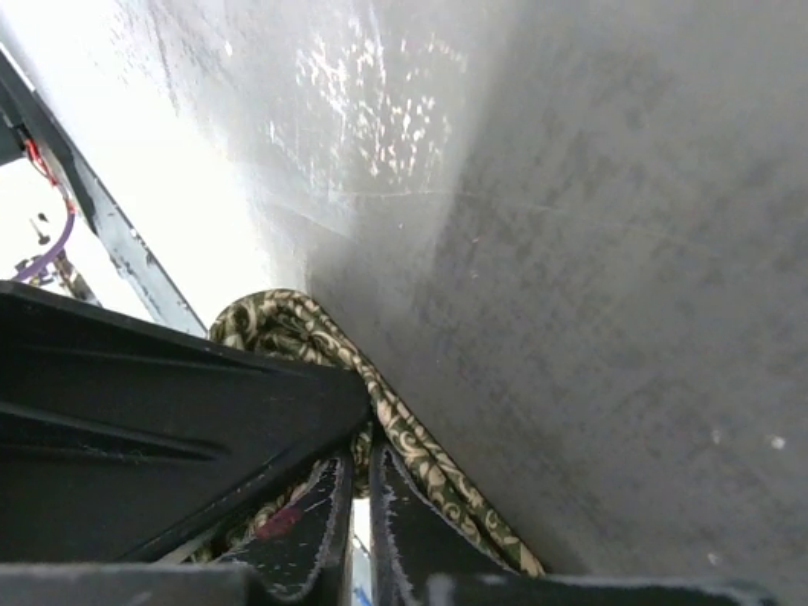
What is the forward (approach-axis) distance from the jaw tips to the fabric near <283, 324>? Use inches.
0.9 inches
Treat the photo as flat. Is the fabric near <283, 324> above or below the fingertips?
above
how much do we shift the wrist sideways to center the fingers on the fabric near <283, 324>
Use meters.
0.020 meters to the left
